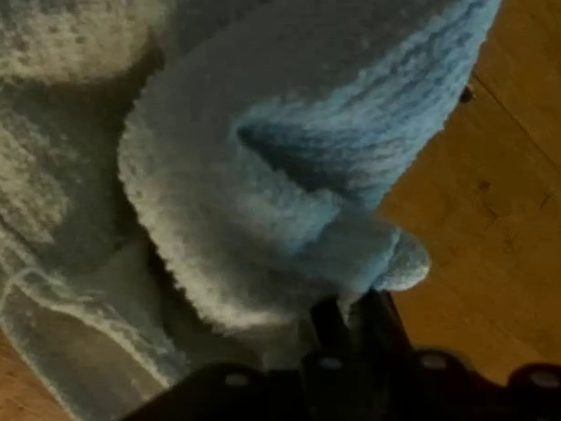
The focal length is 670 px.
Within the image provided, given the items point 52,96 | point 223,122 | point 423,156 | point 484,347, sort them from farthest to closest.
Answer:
1. point 484,347
2. point 423,156
3. point 52,96
4. point 223,122

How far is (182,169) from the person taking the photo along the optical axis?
0.151m

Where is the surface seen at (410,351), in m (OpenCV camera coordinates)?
(0.026, 0.029, 0.137)

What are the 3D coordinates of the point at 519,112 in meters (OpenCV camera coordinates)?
(0.118, -0.049, 0.348)

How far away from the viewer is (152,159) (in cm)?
15.2

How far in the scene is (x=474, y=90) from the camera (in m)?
0.339

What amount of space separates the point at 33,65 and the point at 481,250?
265mm

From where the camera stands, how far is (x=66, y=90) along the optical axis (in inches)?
6.71

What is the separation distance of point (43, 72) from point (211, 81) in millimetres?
47

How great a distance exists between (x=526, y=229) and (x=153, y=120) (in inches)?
10.61

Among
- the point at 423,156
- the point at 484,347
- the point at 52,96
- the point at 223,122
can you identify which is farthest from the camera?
the point at 484,347

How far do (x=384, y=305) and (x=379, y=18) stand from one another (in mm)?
65

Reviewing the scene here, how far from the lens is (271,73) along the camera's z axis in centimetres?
15.0

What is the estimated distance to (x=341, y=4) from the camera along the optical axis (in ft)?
0.514

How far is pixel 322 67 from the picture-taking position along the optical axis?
149 millimetres

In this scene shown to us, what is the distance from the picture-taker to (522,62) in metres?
0.342

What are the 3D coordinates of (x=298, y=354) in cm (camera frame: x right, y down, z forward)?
(0.4, 3.4, 15.6)

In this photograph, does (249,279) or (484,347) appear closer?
(249,279)

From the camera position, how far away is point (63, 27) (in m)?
0.161

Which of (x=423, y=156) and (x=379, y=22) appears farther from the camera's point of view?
(x=423, y=156)

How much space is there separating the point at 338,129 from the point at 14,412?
0.239 m

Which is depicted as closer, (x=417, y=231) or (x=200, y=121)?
(x=200, y=121)
